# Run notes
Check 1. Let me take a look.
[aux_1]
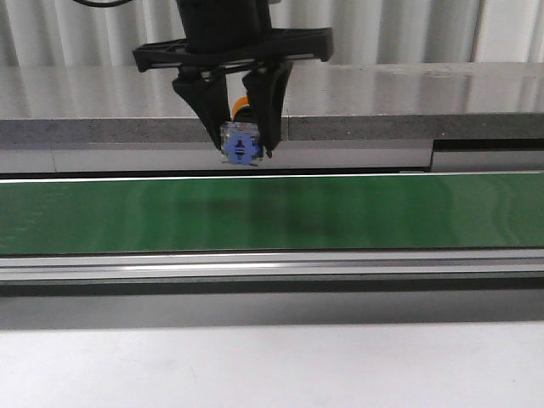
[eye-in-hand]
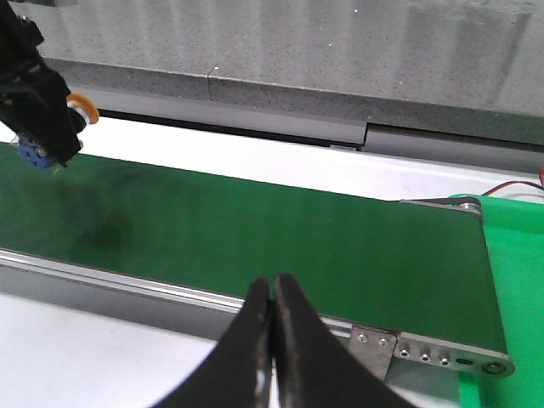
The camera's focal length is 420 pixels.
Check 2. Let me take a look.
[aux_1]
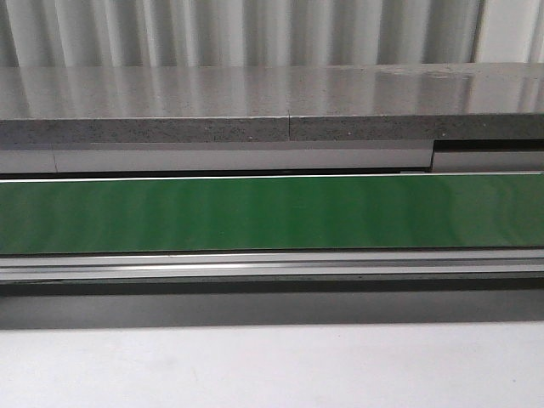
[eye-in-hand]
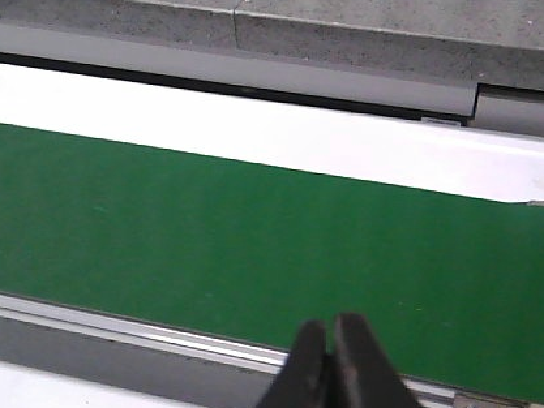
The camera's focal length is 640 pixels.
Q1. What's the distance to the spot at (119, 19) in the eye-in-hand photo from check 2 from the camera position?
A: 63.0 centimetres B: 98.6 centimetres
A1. A

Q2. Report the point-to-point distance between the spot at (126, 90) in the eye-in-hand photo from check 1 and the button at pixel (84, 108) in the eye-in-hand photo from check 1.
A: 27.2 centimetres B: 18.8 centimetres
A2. A

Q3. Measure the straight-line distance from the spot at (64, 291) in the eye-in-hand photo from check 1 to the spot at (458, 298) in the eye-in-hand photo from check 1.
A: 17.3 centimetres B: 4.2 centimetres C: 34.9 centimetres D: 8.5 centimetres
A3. C

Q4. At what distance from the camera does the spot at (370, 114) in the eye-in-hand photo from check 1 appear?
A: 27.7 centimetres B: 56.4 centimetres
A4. B

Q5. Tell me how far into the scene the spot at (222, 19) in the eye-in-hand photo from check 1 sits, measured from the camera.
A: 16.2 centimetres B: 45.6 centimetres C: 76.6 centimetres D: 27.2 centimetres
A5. C

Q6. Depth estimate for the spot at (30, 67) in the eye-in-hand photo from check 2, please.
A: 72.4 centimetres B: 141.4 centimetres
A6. A

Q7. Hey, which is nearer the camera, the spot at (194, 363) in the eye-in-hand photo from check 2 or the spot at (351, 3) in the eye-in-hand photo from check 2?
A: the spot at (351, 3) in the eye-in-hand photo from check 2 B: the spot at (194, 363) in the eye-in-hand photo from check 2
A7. B

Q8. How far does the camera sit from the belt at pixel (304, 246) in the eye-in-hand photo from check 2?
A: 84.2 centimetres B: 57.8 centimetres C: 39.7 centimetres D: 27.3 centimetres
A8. C

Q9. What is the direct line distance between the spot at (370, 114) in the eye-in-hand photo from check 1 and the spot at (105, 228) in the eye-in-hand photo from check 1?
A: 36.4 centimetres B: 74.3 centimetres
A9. A

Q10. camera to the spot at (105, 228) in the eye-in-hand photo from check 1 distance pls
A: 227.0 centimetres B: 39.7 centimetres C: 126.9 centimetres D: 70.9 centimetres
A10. B

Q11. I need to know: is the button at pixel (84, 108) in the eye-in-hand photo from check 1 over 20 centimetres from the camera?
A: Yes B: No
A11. A

